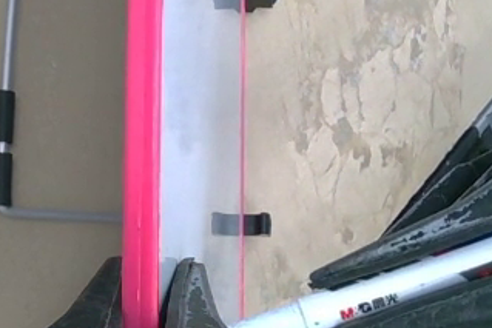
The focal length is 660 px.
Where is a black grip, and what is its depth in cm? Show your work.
Location: (2, 159)
Edges: (2, 153), (2, 205)
Size in pixels = 205 − 153 = 52 px
True size ≈ 2.7 cm
Distance from the camera = focal length × true size / size in pixels = 660 × 2.7 / 52 = 34.3 cm
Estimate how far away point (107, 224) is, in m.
0.381
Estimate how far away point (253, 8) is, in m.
0.457
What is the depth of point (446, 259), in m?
0.165
